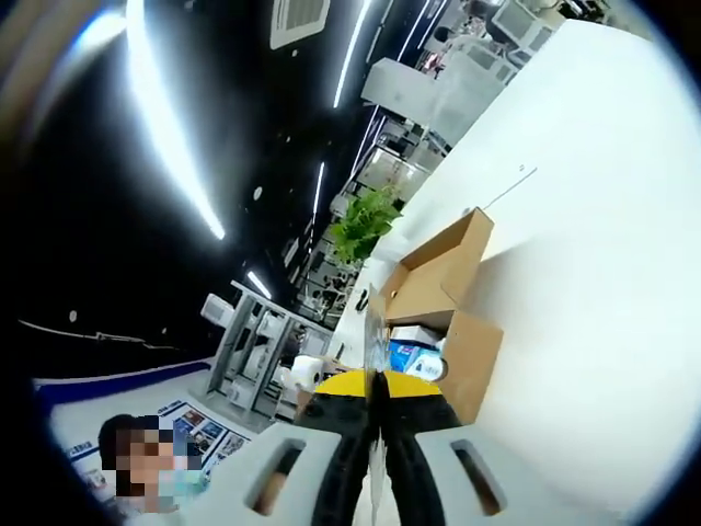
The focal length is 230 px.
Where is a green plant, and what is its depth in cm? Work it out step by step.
Pixel: (356, 235)
Edge pixels: (348, 210), (381, 236)
Size in the image = sqrt((381 - 348)**2 + (236 - 210)**2) = 42 px
Actual size ~ 17.2 cm
Depth = focal length * actual size / size in the image = 230 * 17.2 / 42 = 94.2 cm
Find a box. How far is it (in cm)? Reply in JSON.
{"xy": [427, 289], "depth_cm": 39.1}
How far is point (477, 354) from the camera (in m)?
0.240
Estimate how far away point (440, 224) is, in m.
0.690
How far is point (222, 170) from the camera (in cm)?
205.2
